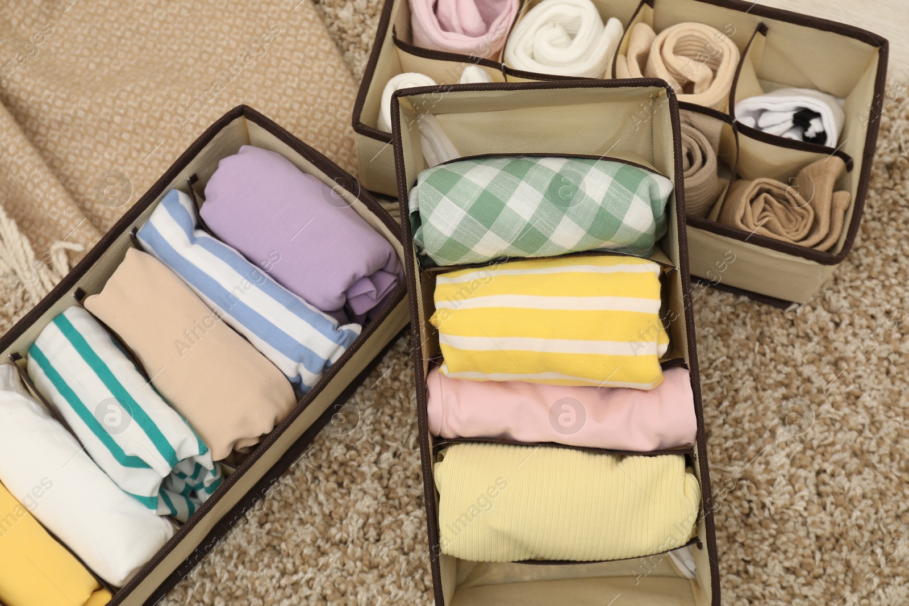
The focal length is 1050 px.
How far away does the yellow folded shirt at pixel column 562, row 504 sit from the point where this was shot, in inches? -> I'd say 21.3in.
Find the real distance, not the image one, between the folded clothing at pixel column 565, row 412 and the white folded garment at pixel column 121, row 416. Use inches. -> Best guess: 9.5in.
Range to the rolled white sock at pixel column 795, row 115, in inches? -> About 26.4in.
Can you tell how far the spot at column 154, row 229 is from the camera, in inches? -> Approximately 24.4in.
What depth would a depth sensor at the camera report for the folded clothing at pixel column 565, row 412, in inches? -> It's about 22.2in away.
